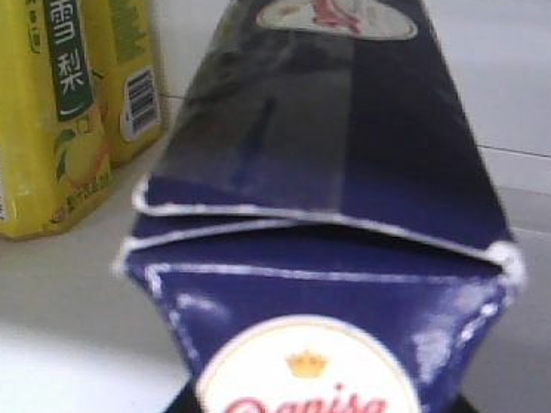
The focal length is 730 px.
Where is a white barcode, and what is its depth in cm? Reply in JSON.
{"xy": [139, 116], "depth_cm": 35.4}
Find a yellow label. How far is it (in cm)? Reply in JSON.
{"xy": [15, 138], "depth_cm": 27.1}
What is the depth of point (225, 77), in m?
0.105
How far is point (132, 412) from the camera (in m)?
0.213
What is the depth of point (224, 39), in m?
0.126
